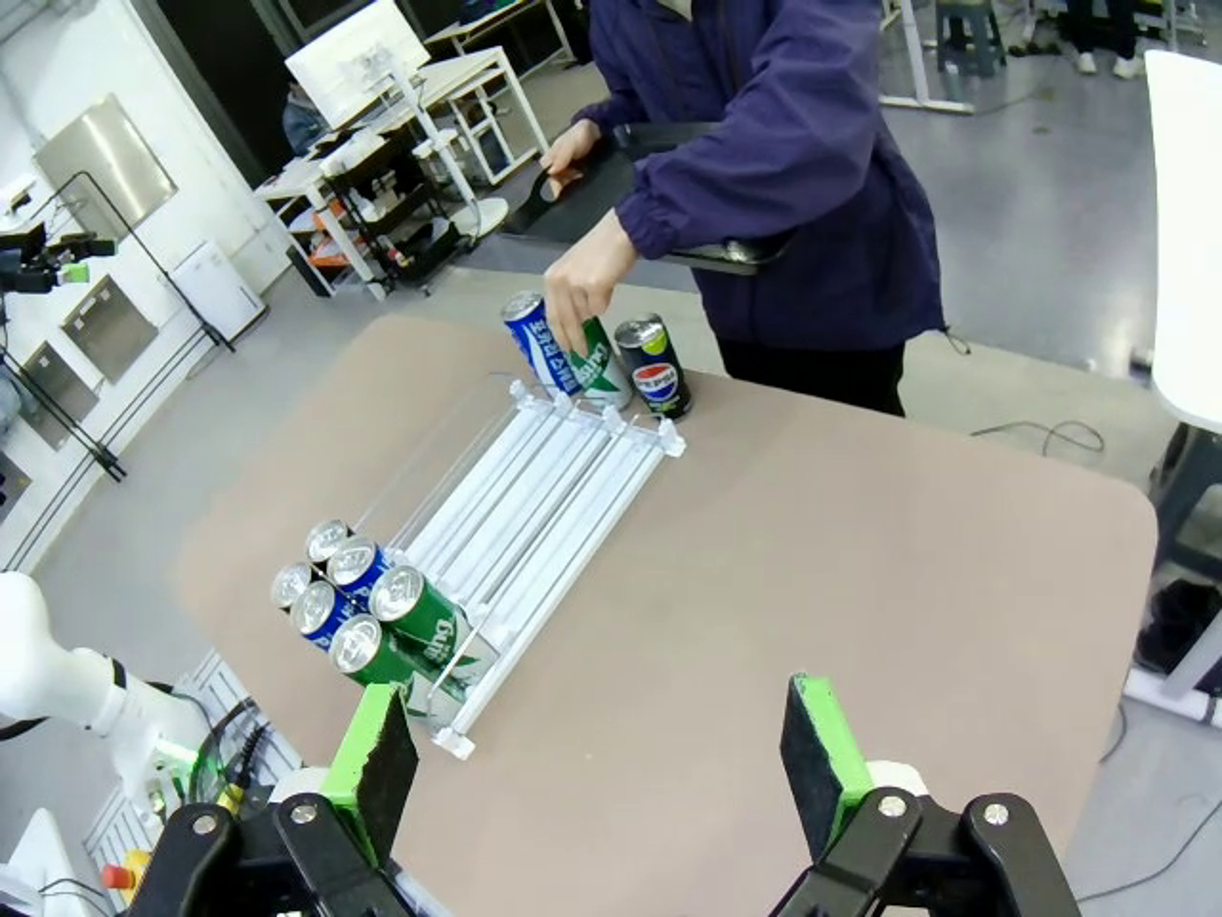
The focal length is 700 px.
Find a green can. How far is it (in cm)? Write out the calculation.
Position in the image: (430, 625)
Endpoints: (408, 649), (453, 604)
Size in pixels = √((453 − 408)² + (649 − 604)²) = 64 px
Real size ≈ 5.3 cm
Depth = focal length × real size / size in pixels = 700 × 5.3 / 64 = 58.0 cm
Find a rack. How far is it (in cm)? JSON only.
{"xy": [510, 524], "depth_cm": 72.3}
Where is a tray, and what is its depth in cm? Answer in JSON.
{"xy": [562, 220], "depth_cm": 88.0}
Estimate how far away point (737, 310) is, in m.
0.883
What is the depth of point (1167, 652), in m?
1.046
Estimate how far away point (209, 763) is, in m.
0.835
